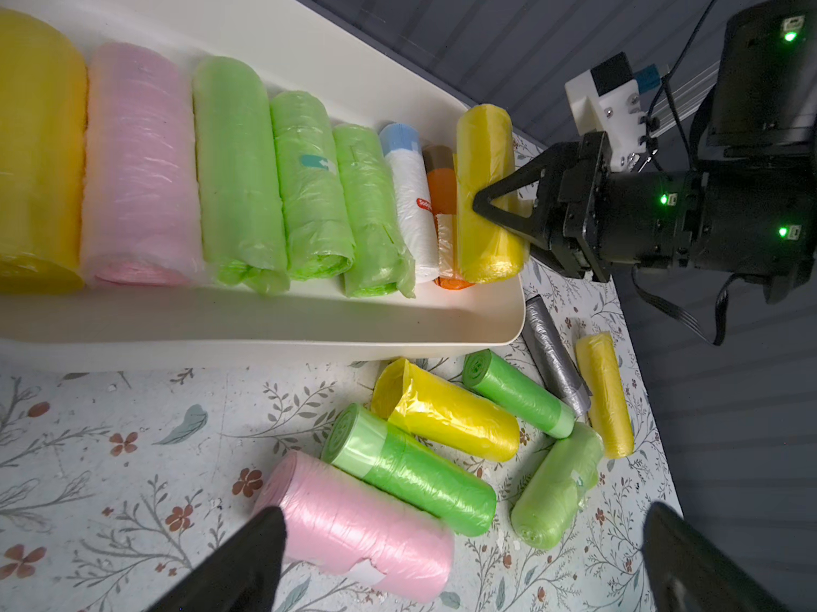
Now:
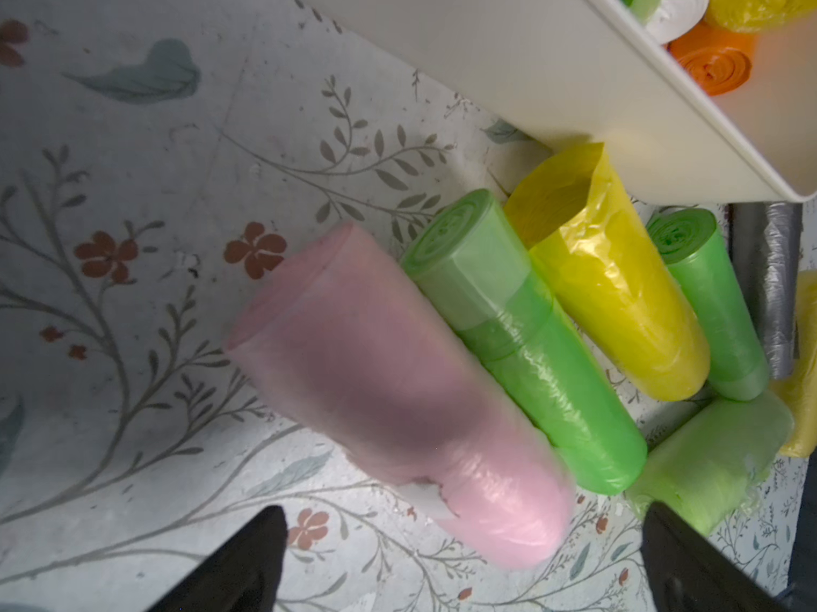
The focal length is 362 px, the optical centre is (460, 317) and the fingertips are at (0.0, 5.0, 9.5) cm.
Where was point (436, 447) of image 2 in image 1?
[362, 540]
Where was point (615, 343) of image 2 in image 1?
[456, 443]
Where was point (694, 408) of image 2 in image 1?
[545, 453]
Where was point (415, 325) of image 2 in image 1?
[336, 485]
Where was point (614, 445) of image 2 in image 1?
[470, 501]
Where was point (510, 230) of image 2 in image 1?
[371, 418]
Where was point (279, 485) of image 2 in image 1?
[284, 609]
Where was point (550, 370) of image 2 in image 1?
[415, 476]
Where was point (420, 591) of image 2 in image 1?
out of view
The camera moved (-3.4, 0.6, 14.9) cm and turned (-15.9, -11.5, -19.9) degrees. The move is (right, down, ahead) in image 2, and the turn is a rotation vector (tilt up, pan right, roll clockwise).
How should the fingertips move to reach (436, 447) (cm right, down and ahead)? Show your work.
In image 1: (362, 540)
Lens distortion: small, but non-square pixels can throw off triangulation
Estimated depth ~ 10.4 cm
Right of the camera ~ -0.7 cm
Down from the camera ~ 3.5 cm
From the fingertips = (right, down, depth) - fingertips = (-0.7, 3.5, 10.4) - (0.0, 5.0, 9.5) = (-0.7, -1.5, 0.9) cm
Is that point where the fingertips would close? maybe
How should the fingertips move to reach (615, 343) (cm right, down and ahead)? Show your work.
In image 1: (456, 443)
Lens distortion: small
Corrected for the turn = (456, 443) rotated by (15.9, 11.5, 19.9) degrees = (503, 344)
Disparity in x = 503 - 615 = -112 px
Pixels from centre = 503 - 460 = 43 px
Depth = (focal length * move right - pixels from centre * move ahead) / disparity = (362 * (-3.4) - 43 * 14.9) / (-112) = (-1230.8 - 640.7) / (-112) = -1871.5 / (-112) = 16.7 cm
Right of the camera = (x - centre x) * depth / focal length = (615 - 460) * 16.7 / 362 = 7.2 cm
Down from the camera = (y - centre y) * depth / focal length = (343 - 317) * 16.7 / 362 = 1.2 cm
From the fingertips = (right, down, depth) - fingertips = (7.2, 1.2, 16.7) - (0.0, 5.0, 9.5) = (7.2, -3.8, 7.2) cm
Is that point where the fingertips would close? no
